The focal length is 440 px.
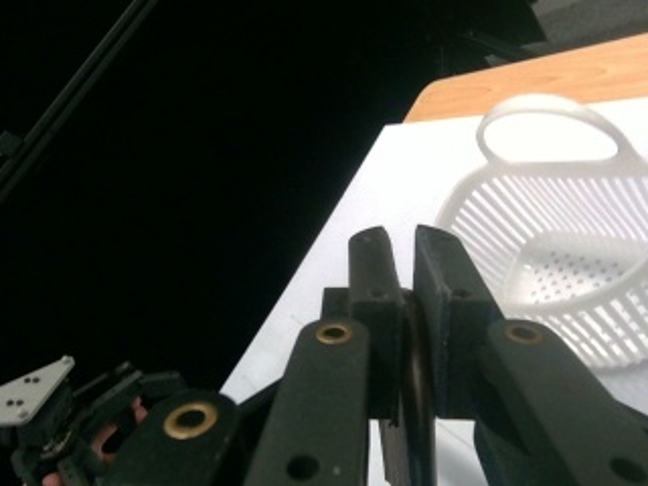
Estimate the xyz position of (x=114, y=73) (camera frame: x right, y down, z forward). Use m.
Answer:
(-0.462, -0.375, 1.009)

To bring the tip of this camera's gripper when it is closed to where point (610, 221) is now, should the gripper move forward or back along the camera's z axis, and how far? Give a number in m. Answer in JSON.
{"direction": "forward", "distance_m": 0.152}

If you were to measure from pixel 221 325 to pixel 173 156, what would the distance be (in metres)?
0.458

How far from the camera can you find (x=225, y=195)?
3.876ft

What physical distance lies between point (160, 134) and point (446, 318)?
1111 millimetres

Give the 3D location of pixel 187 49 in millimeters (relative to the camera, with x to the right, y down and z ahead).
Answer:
(-326, -465, 1081)

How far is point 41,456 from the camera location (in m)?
0.358

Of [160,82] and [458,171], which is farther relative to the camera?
[160,82]

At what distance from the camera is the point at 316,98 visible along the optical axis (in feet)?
4.208

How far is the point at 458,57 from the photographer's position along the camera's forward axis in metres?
1.486

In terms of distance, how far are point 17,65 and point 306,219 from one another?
743 mm

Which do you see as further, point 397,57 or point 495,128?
point 397,57

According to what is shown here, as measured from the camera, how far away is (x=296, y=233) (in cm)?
130.8

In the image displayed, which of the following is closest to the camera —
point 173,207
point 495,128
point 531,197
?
point 531,197

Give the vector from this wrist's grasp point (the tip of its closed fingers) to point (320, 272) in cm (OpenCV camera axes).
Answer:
(-2.1, 2.9, 44.9)

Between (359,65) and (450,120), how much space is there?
0.908 m

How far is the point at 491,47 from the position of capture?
1.354 metres

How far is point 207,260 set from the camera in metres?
1.179

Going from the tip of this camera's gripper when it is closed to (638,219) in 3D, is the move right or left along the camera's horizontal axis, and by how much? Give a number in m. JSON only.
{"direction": "right", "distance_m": 0.167}

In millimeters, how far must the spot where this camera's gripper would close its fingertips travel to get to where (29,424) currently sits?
362

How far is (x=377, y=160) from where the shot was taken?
1.967 ft

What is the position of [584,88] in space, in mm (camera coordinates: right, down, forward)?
(254, -152, 409)

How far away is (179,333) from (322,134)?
682 millimetres

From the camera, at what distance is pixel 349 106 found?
1345 millimetres

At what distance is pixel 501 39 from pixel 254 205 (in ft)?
3.107

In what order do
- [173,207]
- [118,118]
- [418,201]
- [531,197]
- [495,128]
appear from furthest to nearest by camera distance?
[173,207] → [118,118] → [418,201] → [495,128] → [531,197]
